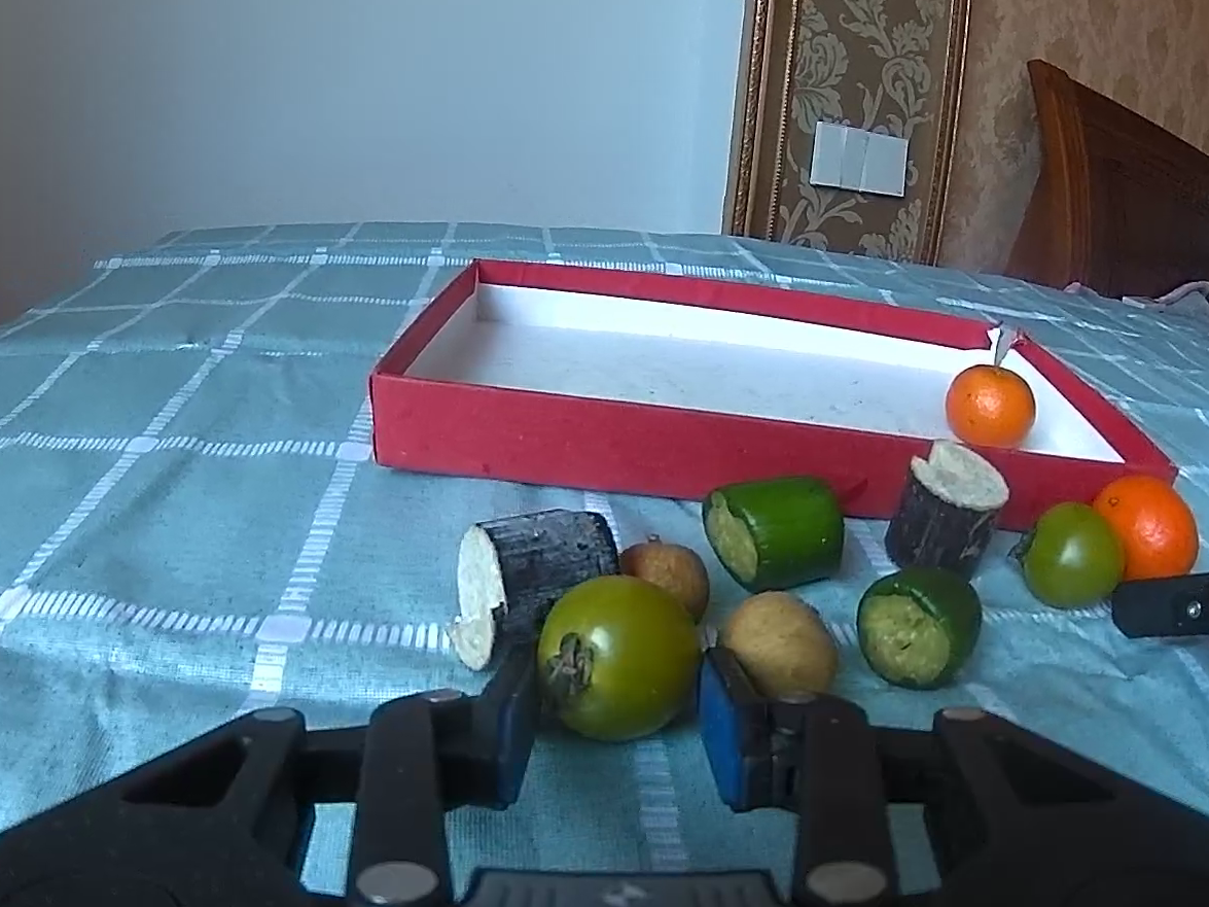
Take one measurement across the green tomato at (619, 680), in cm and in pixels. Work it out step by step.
Real size: about 3.3 cm
Endpoints: (619, 574), (619, 741)
Size in the image = 741 - 574 = 167 px
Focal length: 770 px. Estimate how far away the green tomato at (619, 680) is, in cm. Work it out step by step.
Distance = focal length * real size / size in the image = 770 * 3.3 / 167 = 15.2 cm
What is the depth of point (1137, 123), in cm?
121.7
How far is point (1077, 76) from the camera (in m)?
1.155
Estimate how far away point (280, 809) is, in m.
0.076
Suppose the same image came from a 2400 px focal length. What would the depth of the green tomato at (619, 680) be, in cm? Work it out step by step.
Distance = focal length * real size / size in the image = 2400 * 3.3 / 167 = 47.4 cm
